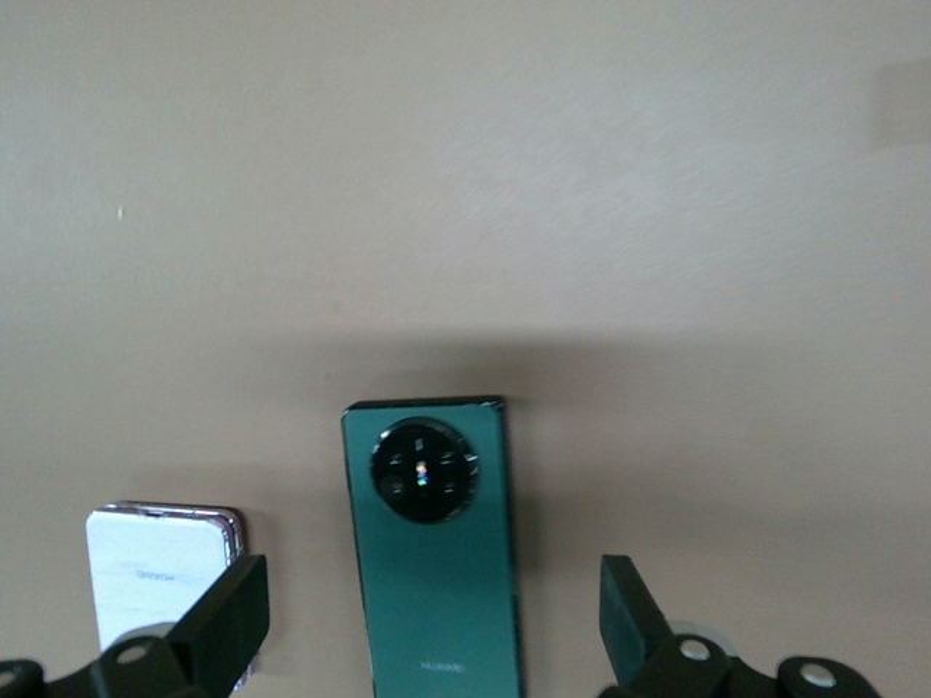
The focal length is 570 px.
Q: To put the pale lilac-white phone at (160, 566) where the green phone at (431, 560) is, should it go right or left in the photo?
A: right
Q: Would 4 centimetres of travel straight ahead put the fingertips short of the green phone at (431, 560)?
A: yep
